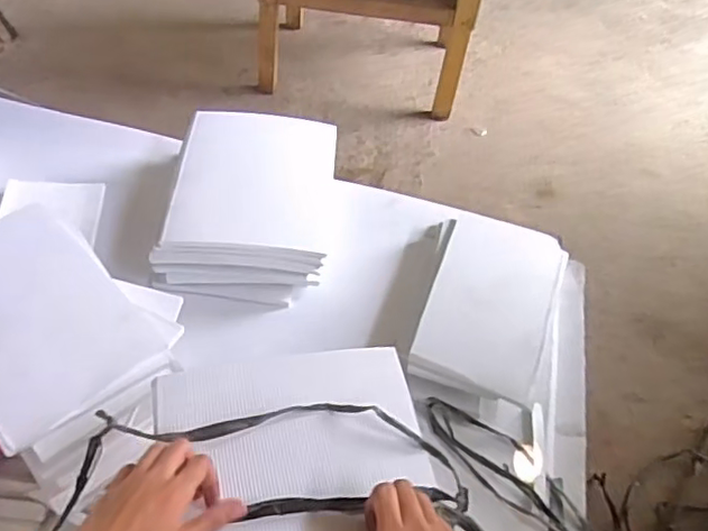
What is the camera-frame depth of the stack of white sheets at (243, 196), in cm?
97.4
